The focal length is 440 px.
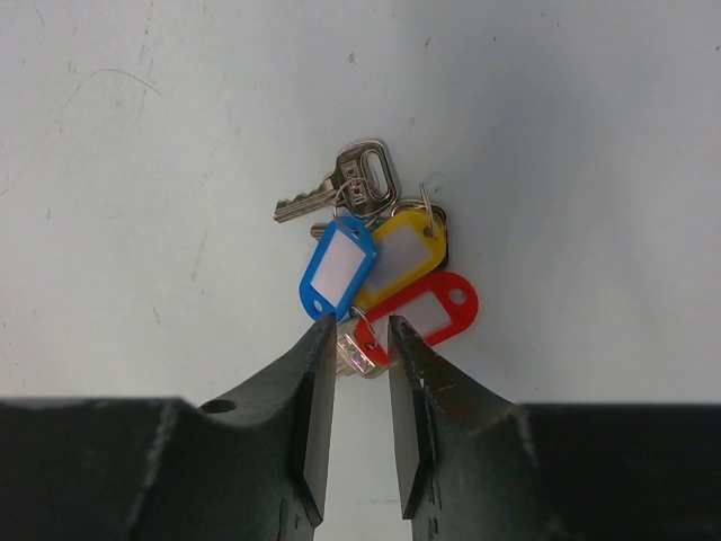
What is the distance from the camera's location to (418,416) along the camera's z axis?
7.0 centimetres

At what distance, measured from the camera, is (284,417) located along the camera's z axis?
0.07m

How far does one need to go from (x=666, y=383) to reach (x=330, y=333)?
0.336ft

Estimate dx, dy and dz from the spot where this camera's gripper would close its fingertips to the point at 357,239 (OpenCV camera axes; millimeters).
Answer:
(-2, -29, 6)

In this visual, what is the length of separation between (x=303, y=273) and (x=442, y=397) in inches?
4.34

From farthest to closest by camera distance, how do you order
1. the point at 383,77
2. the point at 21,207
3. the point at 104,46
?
the point at 21,207
the point at 104,46
the point at 383,77

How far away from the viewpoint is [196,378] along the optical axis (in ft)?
0.76

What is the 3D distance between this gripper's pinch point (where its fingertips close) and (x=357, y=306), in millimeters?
18

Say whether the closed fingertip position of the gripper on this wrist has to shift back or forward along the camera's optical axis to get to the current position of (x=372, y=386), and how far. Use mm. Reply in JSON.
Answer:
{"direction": "forward", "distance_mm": 32}

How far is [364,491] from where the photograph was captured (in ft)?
0.66

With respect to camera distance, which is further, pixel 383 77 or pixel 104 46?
pixel 104 46

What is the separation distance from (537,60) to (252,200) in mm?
115

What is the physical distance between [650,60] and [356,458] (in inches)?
7.03

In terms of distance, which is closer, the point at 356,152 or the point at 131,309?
the point at 356,152

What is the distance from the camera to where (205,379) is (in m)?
0.23

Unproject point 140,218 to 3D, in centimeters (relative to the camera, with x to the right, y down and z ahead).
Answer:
(-11.1, -2.7, 21.5)

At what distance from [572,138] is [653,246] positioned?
0.125 feet

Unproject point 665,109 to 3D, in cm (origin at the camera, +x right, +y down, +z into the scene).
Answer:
(7.8, -4.2, 11.3)

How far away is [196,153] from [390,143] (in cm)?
9.0

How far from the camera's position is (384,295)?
0.529 feet

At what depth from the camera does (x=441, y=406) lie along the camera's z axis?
7.4cm

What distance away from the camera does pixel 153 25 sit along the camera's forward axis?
7.03 inches

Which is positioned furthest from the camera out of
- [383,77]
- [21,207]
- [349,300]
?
[21,207]

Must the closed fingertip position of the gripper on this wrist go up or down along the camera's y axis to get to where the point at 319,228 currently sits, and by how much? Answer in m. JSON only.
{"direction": "up", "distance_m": 0.034}

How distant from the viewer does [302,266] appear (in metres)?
0.18

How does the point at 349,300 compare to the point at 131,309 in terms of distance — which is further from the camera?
the point at 131,309

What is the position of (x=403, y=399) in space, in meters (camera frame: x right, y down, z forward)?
(0.008, 0.025, 0.087)
